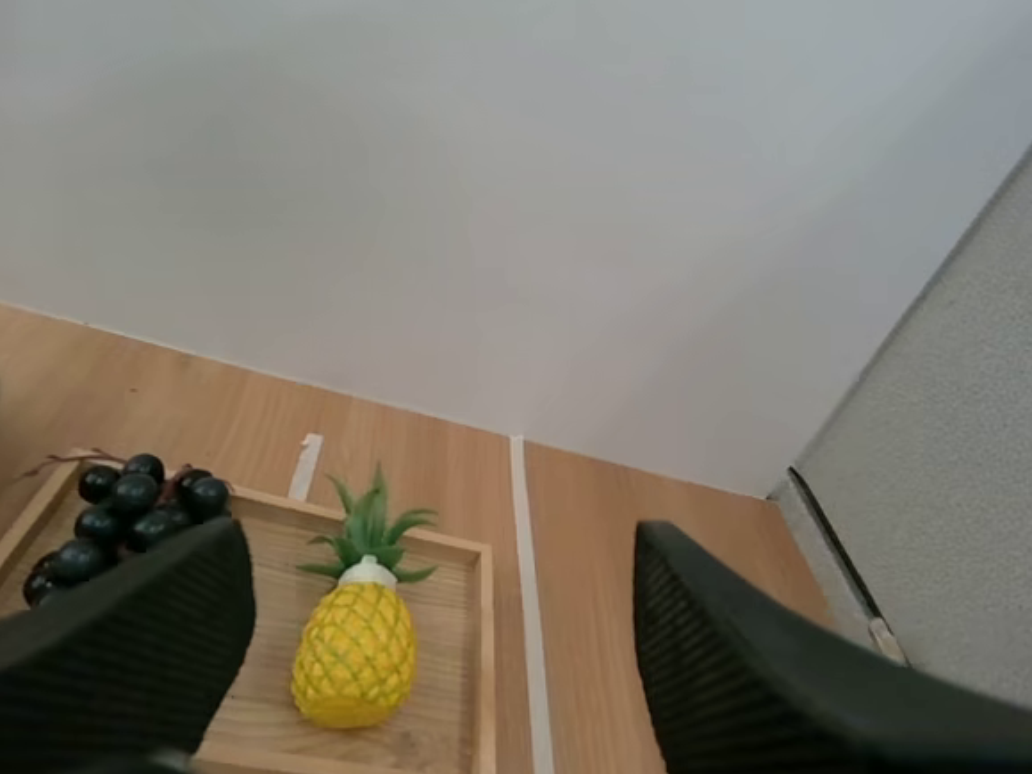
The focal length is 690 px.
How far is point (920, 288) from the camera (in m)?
0.56
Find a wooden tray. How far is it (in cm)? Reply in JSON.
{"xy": [442, 732], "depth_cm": 36.0}
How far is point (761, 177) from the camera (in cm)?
49.8
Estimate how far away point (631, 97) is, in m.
0.46
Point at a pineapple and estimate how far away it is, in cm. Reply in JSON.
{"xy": [352, 673], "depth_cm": 31.4}
